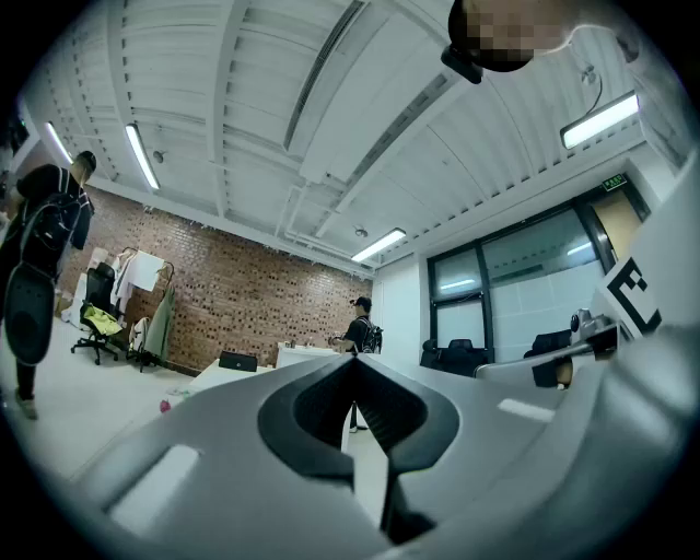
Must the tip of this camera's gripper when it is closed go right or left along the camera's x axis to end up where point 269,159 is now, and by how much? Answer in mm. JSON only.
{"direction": "left", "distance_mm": 1025}

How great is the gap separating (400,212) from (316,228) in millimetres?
1498

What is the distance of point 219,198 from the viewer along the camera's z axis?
6.713ft

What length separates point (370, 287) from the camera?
3.80 meters

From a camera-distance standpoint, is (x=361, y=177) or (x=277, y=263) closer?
(x=361, y=177)

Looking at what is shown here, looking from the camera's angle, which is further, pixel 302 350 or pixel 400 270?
pixel 400 270

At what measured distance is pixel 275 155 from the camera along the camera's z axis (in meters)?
1.61

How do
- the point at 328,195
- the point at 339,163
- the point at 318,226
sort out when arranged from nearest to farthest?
the point at 339,163 < the point at 328,195 < the point at 318,226

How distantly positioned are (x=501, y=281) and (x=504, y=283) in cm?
5.7

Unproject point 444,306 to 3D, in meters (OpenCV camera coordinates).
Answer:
(1.518, 0.498, 2.475)

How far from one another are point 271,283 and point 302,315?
0.78 metres

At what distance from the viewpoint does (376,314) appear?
132.67 inches

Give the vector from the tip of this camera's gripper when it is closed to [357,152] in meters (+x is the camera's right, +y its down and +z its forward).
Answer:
(0.041, -1.167, 1.171)

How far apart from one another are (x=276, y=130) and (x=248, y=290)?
230.3 cm

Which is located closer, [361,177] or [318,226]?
[361,177]

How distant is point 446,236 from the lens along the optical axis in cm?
232.0

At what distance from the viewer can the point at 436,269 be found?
2799 millimetres

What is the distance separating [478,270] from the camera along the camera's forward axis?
83.67 inches

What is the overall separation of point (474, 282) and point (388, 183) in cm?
187.6

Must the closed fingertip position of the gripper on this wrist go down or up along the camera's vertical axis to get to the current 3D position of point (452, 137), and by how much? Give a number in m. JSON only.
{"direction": "up", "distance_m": 1.439}

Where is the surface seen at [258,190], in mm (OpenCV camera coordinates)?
(-1414, -1304, 2159)

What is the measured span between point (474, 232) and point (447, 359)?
1817 millimetres

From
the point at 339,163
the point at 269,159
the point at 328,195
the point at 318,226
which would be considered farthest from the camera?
the point at 318,226

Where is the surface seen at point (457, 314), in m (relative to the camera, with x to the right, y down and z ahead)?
(1.619, 0.583, 2.244)

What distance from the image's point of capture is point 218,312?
2.14 meters

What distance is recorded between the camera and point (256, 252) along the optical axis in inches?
105.96

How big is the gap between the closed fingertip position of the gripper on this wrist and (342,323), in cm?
323.1
